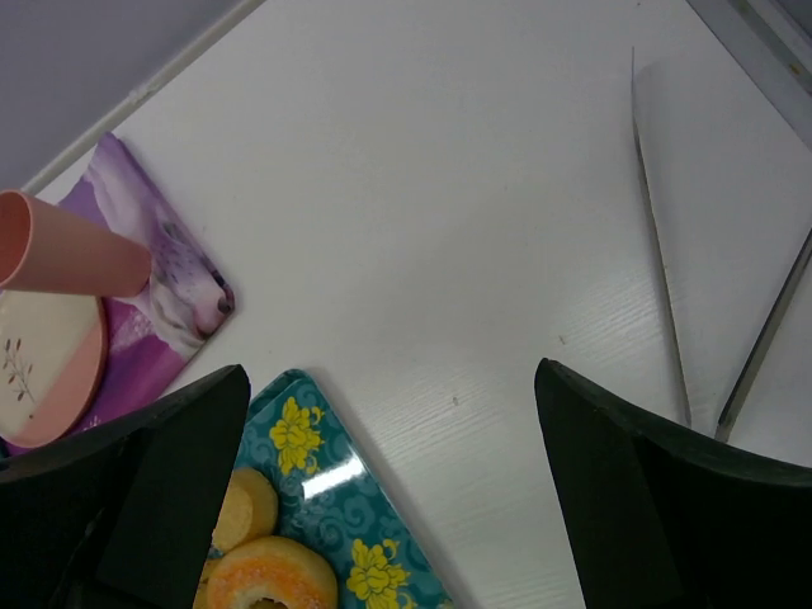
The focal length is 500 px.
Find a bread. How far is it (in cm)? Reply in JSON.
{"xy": [277, 570], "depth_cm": 36.1}
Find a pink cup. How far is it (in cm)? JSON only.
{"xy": [55, 250], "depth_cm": 42.2}
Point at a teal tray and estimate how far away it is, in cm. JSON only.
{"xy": [336, 510], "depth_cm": 39.8}
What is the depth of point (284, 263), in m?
0.46
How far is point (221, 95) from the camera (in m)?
0.53
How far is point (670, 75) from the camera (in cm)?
36.0
